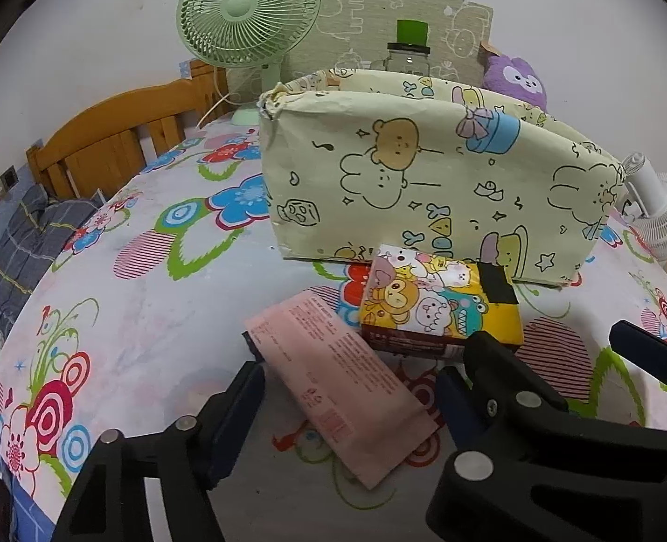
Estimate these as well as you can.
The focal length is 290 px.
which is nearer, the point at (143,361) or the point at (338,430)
the point at (338,430)
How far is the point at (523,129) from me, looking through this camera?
9.0 cm
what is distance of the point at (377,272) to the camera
13.2 cm
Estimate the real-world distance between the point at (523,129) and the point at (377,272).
9.4 cm
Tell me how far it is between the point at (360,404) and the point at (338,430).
1.3 cm
